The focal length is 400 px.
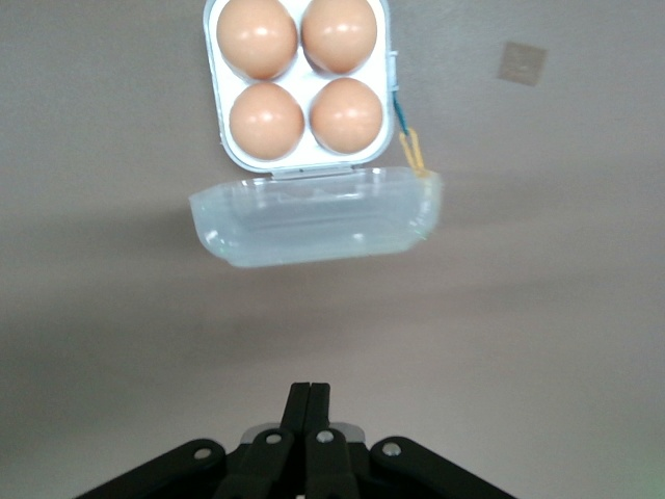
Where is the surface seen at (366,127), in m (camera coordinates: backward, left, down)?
(-0.217, -0.016, -0.068)

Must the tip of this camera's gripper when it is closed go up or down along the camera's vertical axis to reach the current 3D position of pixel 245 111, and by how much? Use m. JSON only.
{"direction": "up", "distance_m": 0.137}

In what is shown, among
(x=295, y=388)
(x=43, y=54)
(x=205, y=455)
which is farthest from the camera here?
(x=43, y=54)

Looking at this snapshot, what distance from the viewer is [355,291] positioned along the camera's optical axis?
1.009 feet

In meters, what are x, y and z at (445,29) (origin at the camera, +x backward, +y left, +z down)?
(-0.258, -0.071, -0.145)

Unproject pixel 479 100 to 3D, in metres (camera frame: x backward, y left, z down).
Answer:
(-0.273, -0.098, -0.105)

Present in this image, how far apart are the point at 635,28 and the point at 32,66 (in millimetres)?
388

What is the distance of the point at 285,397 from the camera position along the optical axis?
13.02 inches

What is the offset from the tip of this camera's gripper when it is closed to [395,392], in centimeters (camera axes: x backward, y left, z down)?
(-17.3, -6.0, 5.4)

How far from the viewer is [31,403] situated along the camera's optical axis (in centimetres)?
31.4

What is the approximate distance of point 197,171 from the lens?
27.2cm

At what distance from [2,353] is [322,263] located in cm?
24.9

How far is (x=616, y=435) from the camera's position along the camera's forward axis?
14.64 inches

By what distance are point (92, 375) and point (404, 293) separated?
9.86 inches

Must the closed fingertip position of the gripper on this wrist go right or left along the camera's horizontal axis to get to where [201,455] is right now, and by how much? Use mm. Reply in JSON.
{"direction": "left", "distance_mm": 26}

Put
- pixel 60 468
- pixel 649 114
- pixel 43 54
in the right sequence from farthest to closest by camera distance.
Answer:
pixel 60 468 > pixel 649 114 > pixel 43 54

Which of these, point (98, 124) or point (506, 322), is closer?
point (98, 124)

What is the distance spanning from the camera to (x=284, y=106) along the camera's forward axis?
0.21 metres

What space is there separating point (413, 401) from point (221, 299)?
0.18 metres

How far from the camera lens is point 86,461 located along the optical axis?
1.093ft

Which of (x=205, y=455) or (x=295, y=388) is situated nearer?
(x=205, y=455)

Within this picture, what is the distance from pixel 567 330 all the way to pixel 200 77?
34.0 centimetres

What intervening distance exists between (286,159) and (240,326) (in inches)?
5.54

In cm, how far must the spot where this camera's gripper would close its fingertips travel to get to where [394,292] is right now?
15.9

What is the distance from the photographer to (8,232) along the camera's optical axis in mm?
273

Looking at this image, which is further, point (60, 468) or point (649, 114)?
point (60, 468)

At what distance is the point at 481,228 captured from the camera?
300 mm
